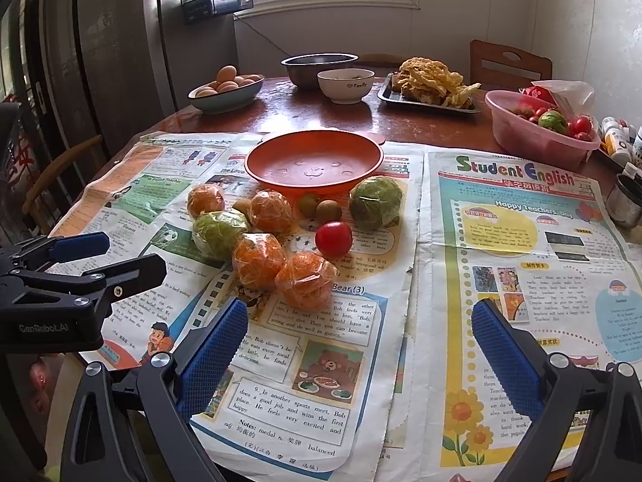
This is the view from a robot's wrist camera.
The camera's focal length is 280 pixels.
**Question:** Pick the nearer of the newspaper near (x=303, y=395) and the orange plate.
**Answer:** the newspaper

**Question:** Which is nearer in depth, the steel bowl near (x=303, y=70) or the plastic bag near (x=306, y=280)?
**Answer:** the plastic bag

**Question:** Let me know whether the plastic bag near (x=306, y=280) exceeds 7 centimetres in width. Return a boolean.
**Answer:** false

